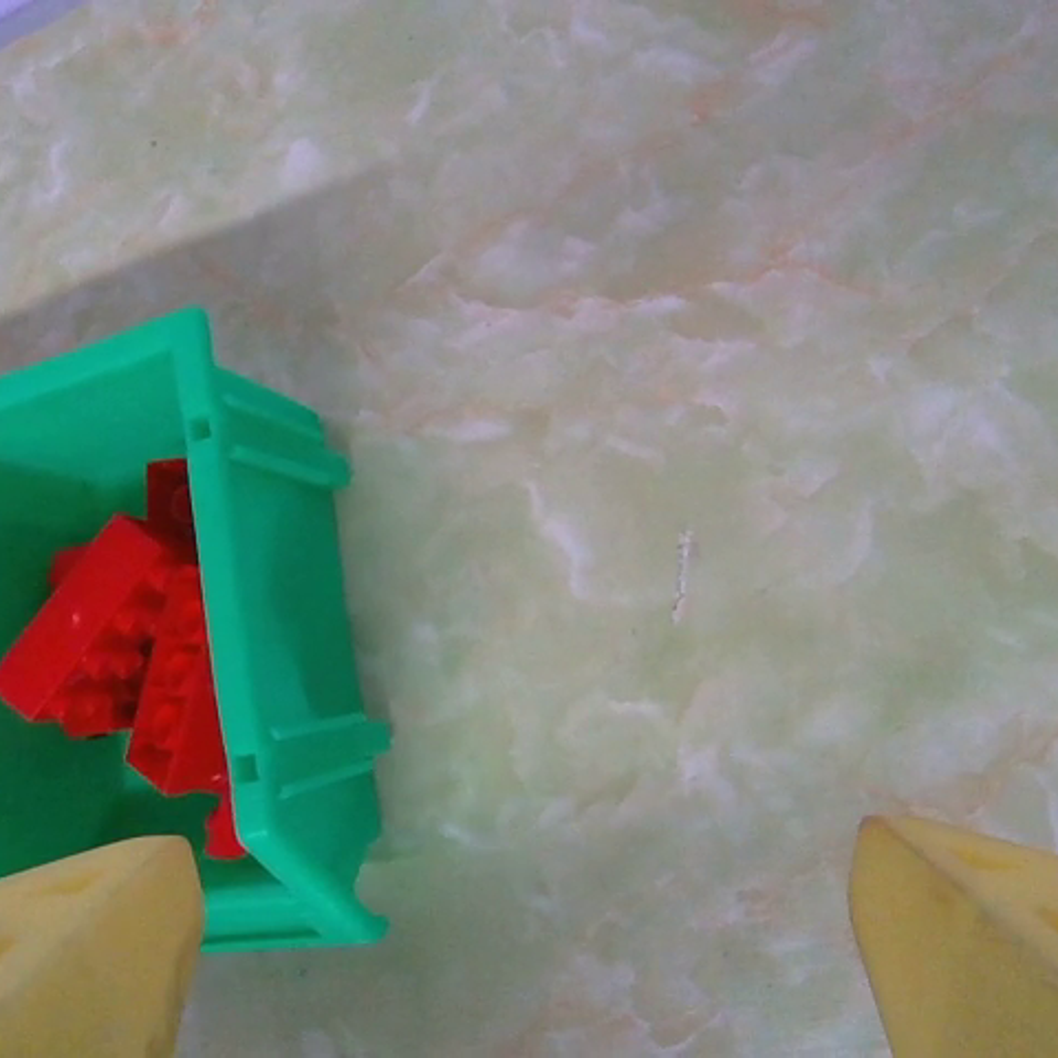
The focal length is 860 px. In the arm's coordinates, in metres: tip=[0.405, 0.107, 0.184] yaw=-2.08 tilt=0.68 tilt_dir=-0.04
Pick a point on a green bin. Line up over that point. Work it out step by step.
Green bin: pixel (270, 664)
Where the gripper would land: (719, 738)
Gap right in the image ≈ -0.107 m
Gap up in the image ≈ 0.024 m
Image right, in the arm's axes = (cos(yaw), sin(yaw)) = (cos(-2.08), sin(-2.08)) = (-0.487, -0.873)
Image up, in the arm's axes = (-sin(yaw), cos(yaw)) = (0.873, -0.487)
Move = gap right × image right + gap up × image up = -0.107 × (-0.487, -0.873) + 0.024 × (0.873, -0.487) = (0.073, 0.082) m
New position = tip + move = (0.405, 0.107) + (0.073, 0.082) = (0.478, 0.189) m
Length of the move = √(0.073² + 0.082²) = 0.110 m
Lined up to begin with (within 0.02 m)? 0.110 ≥ 0.02, so no
